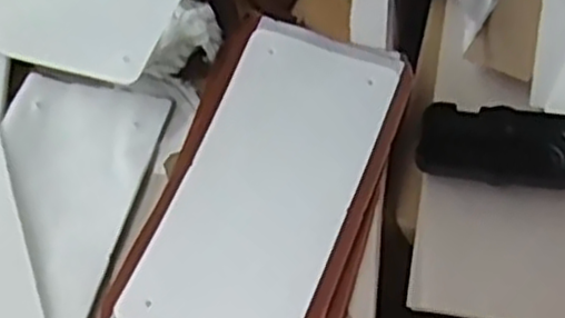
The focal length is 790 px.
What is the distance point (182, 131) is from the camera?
0.547 meters

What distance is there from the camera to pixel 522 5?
1.892ft

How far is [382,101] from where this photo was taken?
0.540m

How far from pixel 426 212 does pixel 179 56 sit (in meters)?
0.206

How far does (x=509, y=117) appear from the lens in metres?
0.537

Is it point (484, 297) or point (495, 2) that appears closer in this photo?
point (484, 297)

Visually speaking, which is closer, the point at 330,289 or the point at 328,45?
the point at 330,289

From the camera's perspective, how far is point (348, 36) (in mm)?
587

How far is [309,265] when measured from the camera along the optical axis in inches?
18.99

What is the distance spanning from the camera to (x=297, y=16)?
60.5cm

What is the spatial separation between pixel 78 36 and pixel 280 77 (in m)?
0.153

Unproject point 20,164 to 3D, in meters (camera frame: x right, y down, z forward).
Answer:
(-0.175, 0.003, 0.529)

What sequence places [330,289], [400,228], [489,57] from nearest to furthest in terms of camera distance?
[330,289]
[400,228]
[489,57]

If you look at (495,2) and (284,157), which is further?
(495,2)

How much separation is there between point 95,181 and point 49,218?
0.129 feet

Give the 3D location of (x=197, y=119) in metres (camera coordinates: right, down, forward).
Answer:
(-0.059, -0.027, 0.551)

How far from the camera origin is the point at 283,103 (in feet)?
1.797

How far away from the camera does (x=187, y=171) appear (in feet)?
1.739

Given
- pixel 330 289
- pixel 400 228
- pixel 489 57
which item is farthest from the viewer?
pixel 489 57

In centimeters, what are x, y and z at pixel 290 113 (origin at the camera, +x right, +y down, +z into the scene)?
(0.6, -3.1, 54.6)

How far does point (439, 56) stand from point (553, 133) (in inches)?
4.16

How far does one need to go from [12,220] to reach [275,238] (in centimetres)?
16.8

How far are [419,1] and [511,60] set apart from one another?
0.098 meters
